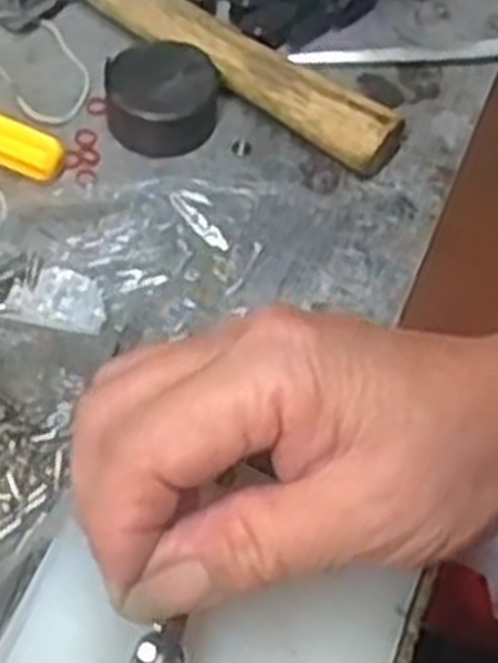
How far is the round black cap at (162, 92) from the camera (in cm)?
40.2
